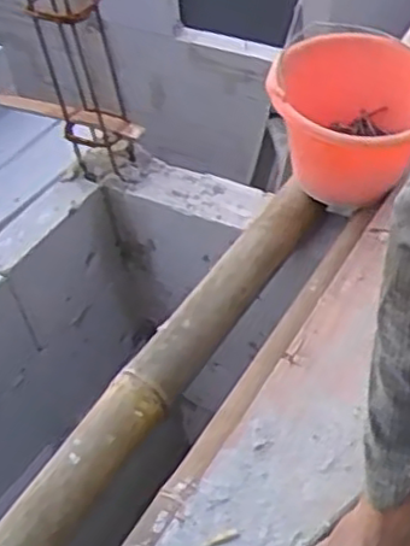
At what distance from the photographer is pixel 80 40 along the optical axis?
1.175m

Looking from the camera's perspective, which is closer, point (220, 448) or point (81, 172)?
point (220, 448)

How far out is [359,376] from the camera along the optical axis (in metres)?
0.920

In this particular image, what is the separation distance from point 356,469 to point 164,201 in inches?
24.93

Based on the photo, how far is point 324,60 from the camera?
1140 mm

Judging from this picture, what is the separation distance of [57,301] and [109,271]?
134 mm

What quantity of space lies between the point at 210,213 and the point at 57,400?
490mm

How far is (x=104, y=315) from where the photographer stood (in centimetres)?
152.0

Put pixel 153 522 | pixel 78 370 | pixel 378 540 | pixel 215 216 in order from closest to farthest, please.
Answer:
pixel 378 540 < pixel 153 522 < pixel 215 216 < pixel 78 370

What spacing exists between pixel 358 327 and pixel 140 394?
277 millimetres

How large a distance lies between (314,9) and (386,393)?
5.044 feet

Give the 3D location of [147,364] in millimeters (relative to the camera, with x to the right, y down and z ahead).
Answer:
(-70, 112, 973)

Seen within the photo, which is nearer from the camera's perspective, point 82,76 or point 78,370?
point 82,76

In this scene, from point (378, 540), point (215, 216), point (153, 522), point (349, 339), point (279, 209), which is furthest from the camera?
point (215, 216)

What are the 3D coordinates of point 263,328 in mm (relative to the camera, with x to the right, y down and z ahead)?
(109, 103, 1469)

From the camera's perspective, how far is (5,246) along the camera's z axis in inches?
50.77

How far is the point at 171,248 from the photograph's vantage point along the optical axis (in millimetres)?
1467

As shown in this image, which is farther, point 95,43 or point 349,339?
point 95,43

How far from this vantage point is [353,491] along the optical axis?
0.831m

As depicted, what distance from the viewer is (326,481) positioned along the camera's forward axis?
2.777ft

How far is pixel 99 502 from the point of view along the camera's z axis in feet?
2.963

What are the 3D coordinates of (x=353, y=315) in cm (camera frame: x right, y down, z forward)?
(18.6, 5.3, 98.1)

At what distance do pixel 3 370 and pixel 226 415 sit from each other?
545 millimetres
